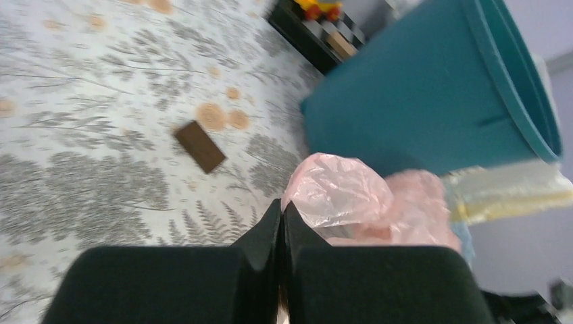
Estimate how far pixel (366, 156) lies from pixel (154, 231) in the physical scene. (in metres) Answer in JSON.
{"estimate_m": 0.262}
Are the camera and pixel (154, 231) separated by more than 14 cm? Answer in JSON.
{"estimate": true}
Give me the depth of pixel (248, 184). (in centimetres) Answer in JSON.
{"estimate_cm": 37.8}
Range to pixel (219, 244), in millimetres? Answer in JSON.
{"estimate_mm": 330}
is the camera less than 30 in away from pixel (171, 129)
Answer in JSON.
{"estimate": true}
